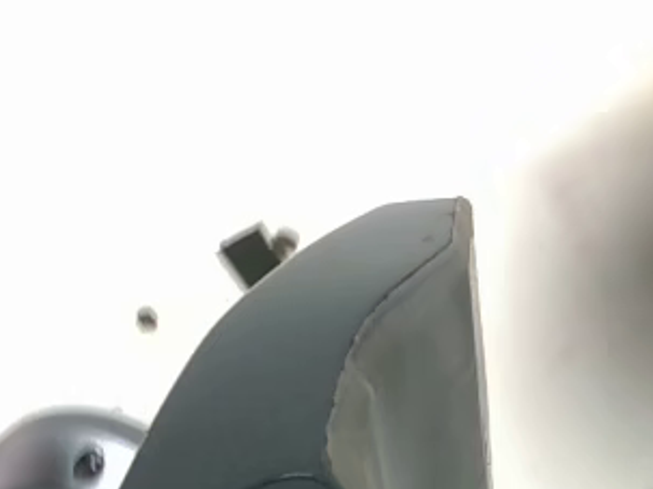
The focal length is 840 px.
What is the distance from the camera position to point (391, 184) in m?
0.268

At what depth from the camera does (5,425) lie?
0.352m

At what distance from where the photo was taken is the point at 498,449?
29.3cm

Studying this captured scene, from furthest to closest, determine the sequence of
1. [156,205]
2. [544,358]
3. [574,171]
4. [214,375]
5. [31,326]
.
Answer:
[31,326] → [156,205] → [544,358] → [574,171] → [214,375]

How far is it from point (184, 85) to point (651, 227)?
153mm

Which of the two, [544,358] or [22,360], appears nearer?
[544,358]

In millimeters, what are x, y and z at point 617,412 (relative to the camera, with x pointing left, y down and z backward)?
(-99, 57, -274)

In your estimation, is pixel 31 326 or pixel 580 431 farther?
pixel 31 326

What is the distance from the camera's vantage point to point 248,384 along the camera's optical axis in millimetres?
87

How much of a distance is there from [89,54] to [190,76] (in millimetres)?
34

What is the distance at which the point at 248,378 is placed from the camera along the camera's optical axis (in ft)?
0.290

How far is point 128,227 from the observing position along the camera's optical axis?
302 mm

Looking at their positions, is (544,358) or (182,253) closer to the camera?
(544,358)

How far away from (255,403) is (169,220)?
0.716ft

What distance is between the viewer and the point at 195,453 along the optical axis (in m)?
0.081

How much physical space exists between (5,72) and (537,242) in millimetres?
181

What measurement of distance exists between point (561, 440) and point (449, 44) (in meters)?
0.140

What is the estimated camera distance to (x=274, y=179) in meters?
0.279

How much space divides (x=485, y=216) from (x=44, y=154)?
150 millimetres

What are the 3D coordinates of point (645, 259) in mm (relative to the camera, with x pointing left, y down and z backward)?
(-100, 5, -252)

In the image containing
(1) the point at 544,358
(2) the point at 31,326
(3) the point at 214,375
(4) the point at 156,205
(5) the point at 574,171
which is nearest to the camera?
(3) the point at 214,375

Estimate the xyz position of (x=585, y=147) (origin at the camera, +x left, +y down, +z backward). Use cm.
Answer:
(-7.7, -2.9, -24.6)

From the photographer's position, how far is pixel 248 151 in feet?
0.914
